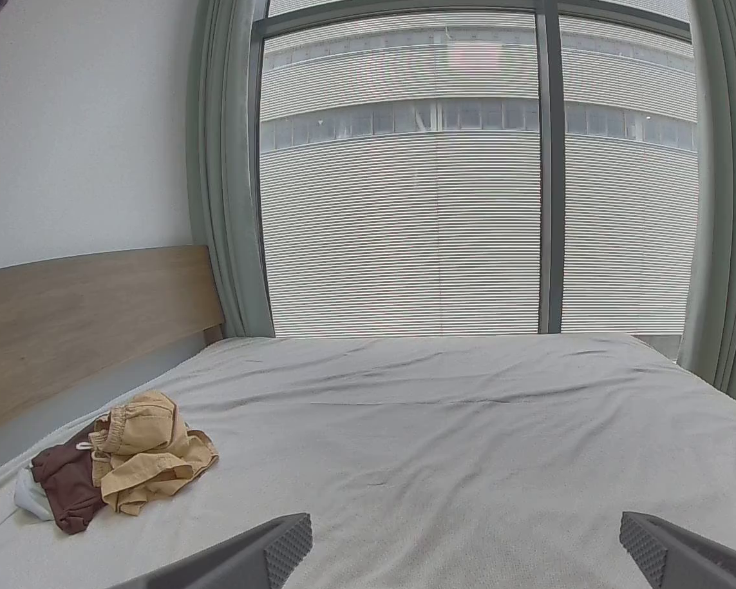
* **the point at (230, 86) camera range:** 1.51 m.
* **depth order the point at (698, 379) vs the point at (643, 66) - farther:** The point at (643, 66).
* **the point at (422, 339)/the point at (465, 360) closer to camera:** The point at (465, 360).
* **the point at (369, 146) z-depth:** 1.58 m.
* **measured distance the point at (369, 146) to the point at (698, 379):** 1.65 m.
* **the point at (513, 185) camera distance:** 1.44 m.
